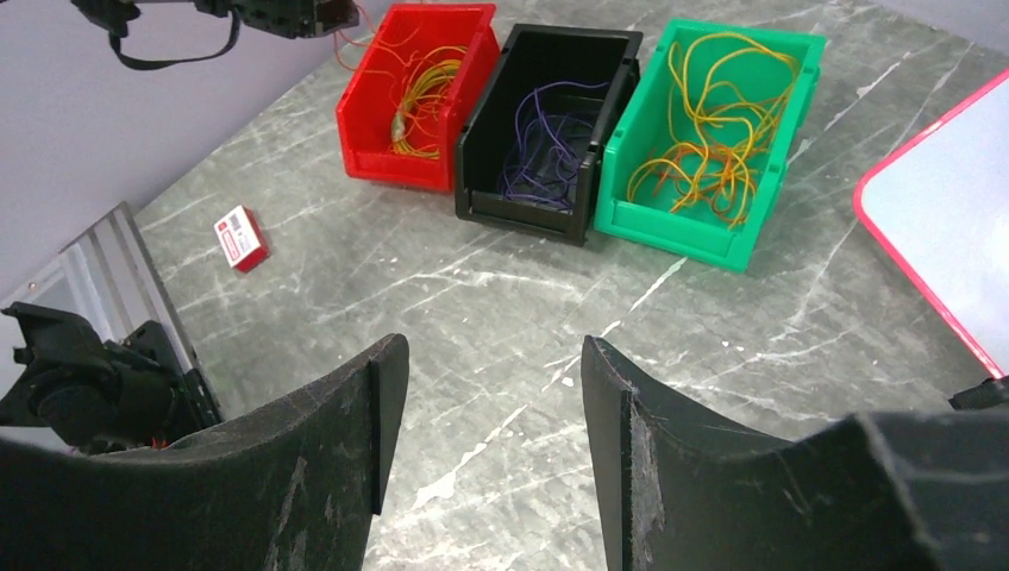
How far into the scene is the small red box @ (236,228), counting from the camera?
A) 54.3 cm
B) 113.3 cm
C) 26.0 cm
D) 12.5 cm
A
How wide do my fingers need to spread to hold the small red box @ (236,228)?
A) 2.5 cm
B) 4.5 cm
B
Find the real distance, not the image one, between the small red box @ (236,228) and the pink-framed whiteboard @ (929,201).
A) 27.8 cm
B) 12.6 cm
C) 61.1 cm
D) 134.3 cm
C
